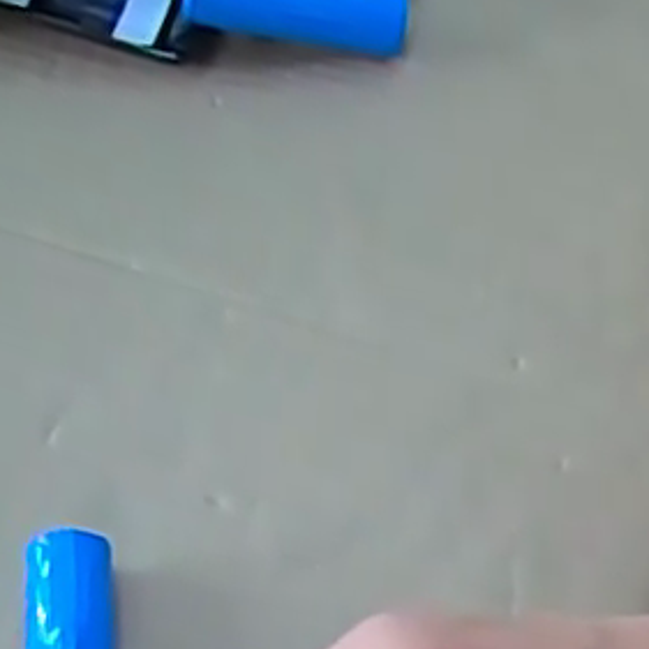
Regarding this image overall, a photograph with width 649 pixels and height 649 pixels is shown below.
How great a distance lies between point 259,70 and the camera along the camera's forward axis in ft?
1.58

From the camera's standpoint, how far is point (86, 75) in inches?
19.19

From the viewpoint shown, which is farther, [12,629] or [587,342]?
[587,342]

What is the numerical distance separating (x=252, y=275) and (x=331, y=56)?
92 mm

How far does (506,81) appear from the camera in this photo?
485 millimetres

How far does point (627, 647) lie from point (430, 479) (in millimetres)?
156

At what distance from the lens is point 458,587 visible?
376 millimetres

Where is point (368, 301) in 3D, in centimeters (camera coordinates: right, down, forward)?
(1.3, -0.7, 42.4)

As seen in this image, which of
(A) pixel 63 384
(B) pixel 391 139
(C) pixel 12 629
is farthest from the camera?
(B) pixel 391 139

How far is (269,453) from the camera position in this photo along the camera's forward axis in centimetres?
39.8

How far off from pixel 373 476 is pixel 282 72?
0.15 m

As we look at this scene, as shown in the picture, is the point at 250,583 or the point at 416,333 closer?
the point at 250,583

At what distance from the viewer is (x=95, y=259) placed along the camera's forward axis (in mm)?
442

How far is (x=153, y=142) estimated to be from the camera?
1.531 feet

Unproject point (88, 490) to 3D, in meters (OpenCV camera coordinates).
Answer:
(-0.065, 0.046, 0.394)

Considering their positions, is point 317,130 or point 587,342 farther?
point 317,130

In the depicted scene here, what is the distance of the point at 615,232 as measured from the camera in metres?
0.44

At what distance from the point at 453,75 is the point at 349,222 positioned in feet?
0.26

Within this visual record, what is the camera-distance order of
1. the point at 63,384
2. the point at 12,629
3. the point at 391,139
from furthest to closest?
the point at 391,139 > the point at 63,384 > the point at 12,629

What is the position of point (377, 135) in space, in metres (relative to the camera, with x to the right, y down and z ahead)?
(0.017, -0.061, 0.466)

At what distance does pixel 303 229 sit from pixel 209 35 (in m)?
0.08

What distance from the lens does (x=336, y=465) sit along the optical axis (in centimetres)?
39.6

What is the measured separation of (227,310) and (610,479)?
122 millimetres
